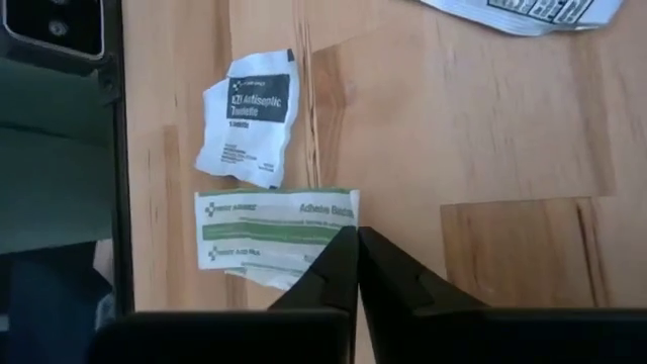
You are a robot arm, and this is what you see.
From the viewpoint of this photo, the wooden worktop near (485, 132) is 4 in away.
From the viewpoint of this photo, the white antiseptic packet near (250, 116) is 6 in away.
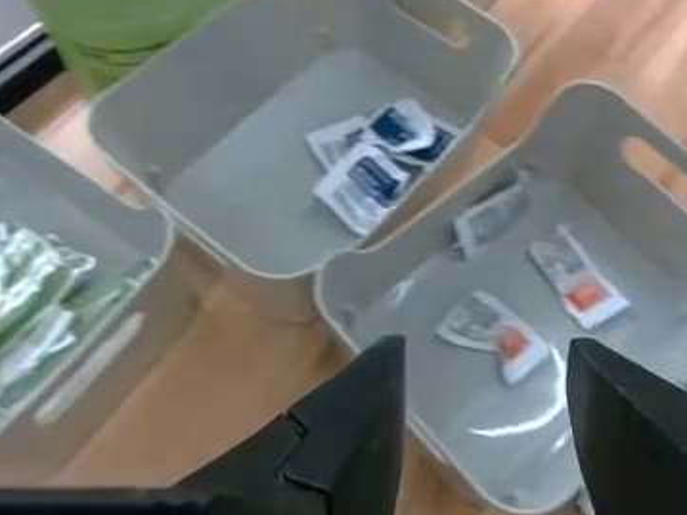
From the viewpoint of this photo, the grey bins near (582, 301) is 13 in away.
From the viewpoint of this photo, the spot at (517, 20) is 17 in away.
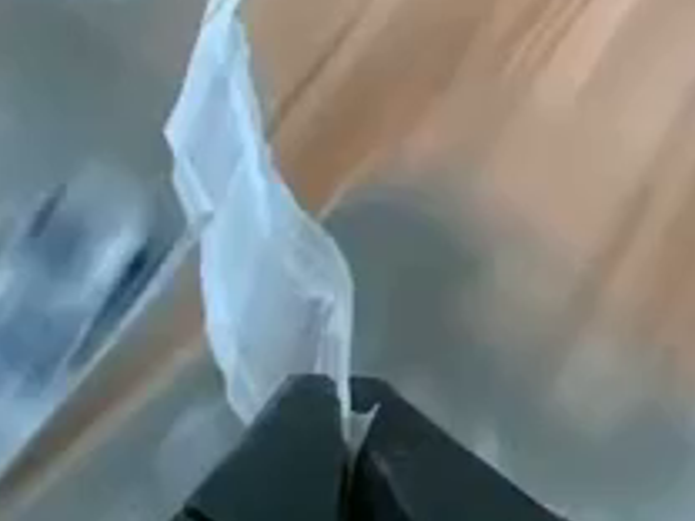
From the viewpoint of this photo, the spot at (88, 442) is 11 in away.
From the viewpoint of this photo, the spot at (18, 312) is 13 in away.
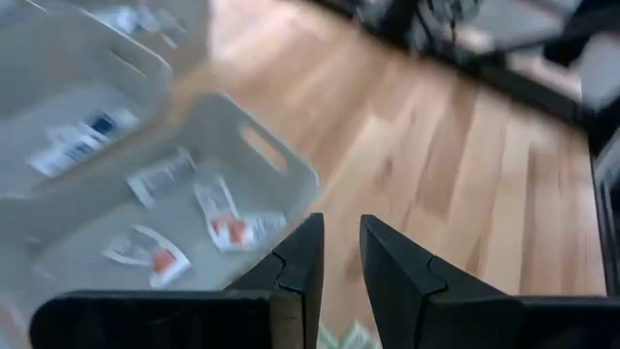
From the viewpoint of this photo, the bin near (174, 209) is 11 in away.
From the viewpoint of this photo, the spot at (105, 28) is 11 in away.
